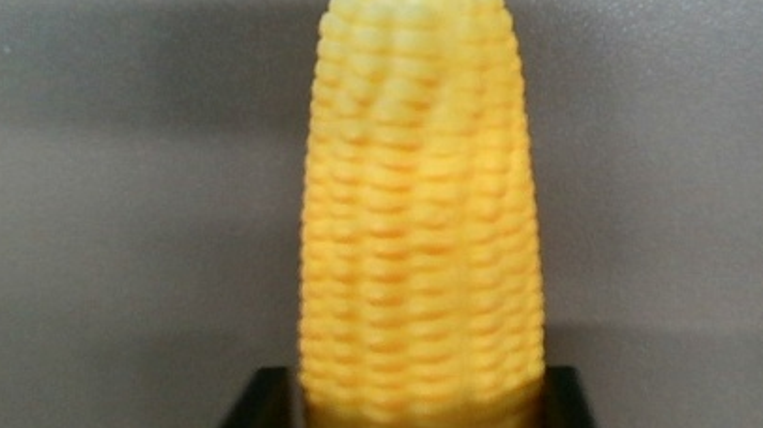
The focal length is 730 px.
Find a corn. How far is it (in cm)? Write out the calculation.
Position in the image: (420, 248)
Endpoints: (305, 205), (532, 201)
Span in the image = √((532 − 305)² + (205 − 201)²) = 227 px
True span ≈ 4.3 cm
Distance from the camera = focal length × true span ÷ span in the image = 730 × 4.3 ÷ 227 = 13.8 cm
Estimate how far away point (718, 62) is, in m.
0.15
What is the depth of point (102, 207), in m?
0.16
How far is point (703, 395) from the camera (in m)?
0.17
